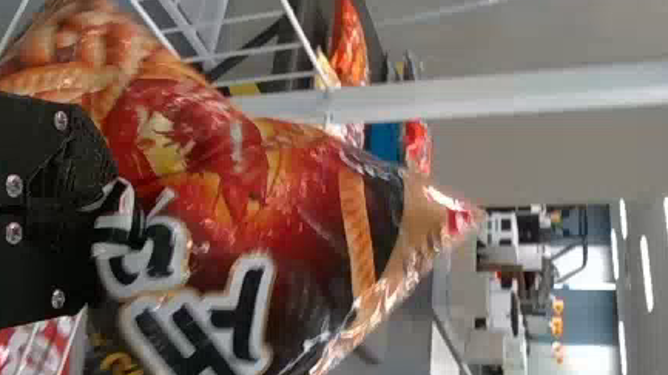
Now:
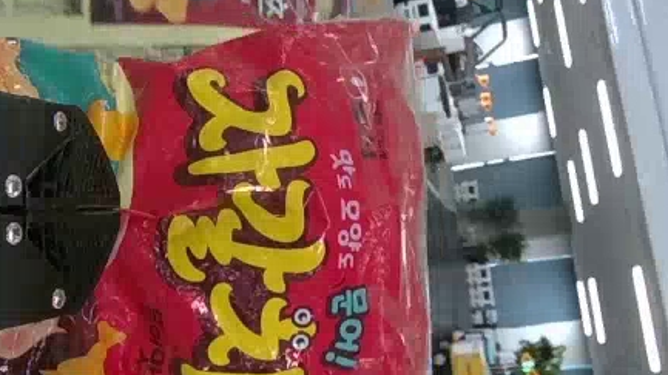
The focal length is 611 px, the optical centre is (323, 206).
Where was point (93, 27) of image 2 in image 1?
out of view
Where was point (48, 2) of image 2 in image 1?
out of view
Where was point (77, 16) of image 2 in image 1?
out of view
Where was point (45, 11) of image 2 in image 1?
out of view
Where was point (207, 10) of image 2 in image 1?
out of view
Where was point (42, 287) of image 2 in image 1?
on the gripper
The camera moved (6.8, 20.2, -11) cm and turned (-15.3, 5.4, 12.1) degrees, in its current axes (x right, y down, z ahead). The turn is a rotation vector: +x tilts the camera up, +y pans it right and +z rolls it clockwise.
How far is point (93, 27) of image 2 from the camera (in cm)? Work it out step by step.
In image 1: out of view, so can't triangulate
Estimated depth ~ 30.6 cm
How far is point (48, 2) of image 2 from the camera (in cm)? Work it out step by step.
In image 1: out of view, so can't triangulate
Estimated depth ~ 30.5 cm
